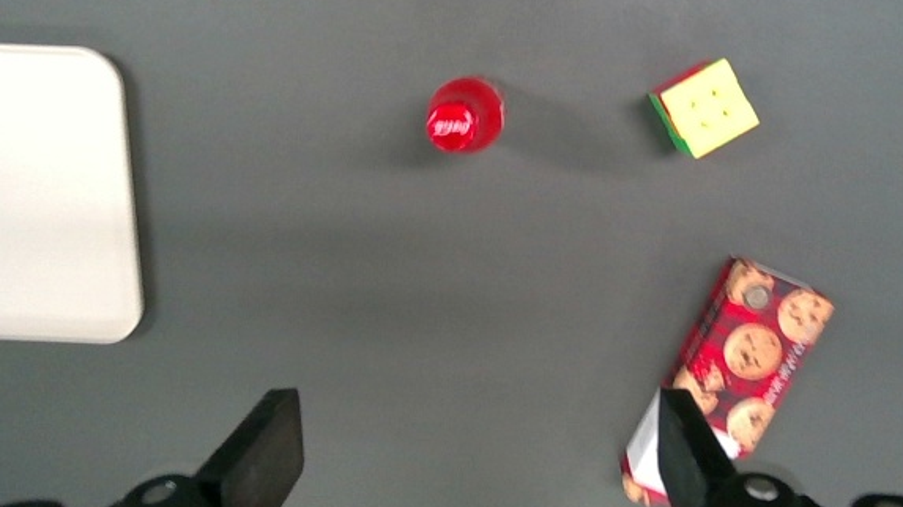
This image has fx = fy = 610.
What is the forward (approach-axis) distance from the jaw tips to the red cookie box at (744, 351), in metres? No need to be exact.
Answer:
0.35 m
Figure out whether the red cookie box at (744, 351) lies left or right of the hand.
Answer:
Right
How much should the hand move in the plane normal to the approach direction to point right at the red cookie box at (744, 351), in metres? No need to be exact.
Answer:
Right: 0.21 m / down: 0.13 m
